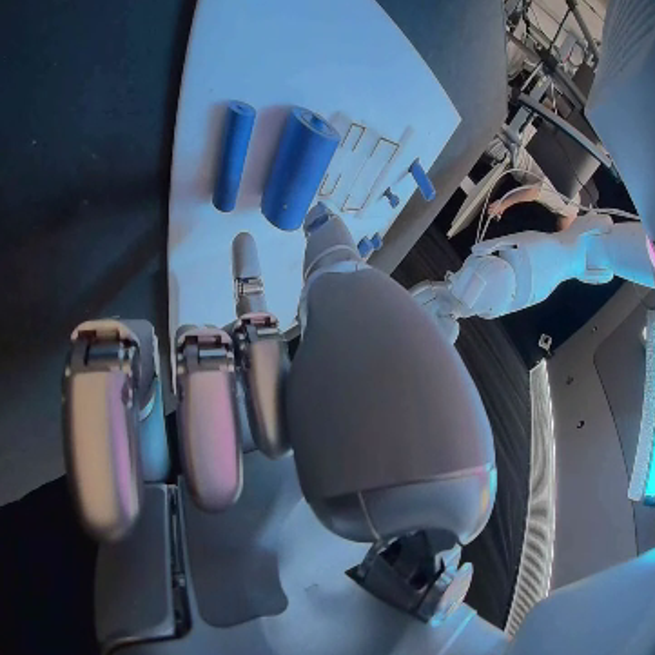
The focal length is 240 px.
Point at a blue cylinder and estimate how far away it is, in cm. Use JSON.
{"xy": [307, 146], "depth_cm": 12.0}
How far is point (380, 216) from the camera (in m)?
0.331
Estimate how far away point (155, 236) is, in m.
0.130
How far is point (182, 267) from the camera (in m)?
0.159
